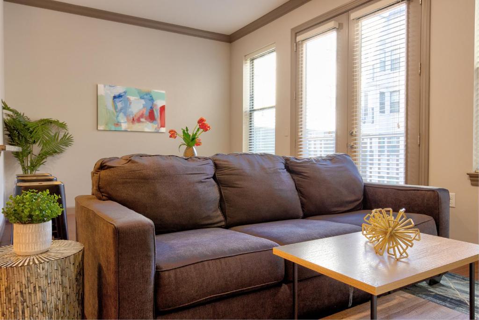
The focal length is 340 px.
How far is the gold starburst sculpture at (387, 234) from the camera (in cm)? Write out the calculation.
Edges: (361, 234), (420, 234)
Real size ≈ 22.2 cm
Apparent size = 420 - 361 = 59 px
Depth = focal length × real size / apparent size = 340 × 22.2 / 59 = 127.9 cm
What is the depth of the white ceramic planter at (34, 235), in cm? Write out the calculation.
Edges: (12, 237), (52, 237)
Real size ≈ 15.5 cm
Apparent size = 52 - 12 = 40 px
Depth = focal length × real size / apparent size = 340 × 15.5 / 40 = 131.8 cm
